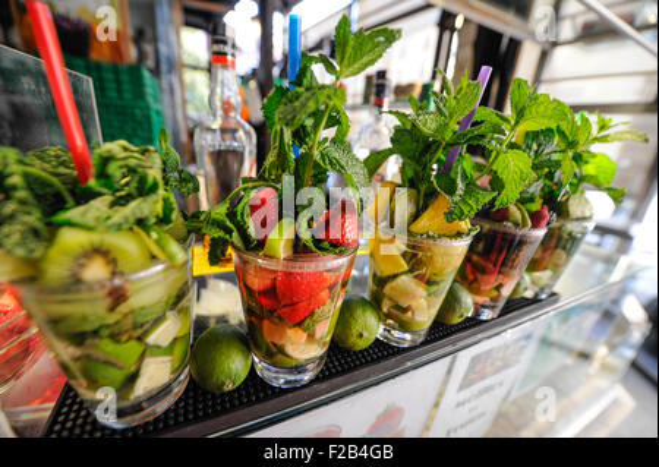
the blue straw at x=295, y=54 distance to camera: 23.2 cm
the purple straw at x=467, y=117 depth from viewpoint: 26.4 cm
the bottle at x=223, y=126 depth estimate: 58.1 cm
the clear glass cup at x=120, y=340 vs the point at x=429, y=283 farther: The point at x=429, y=283
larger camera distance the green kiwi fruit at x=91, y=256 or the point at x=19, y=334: The point at x=19, y=334
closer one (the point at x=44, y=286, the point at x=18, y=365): The point at x=44, y=286
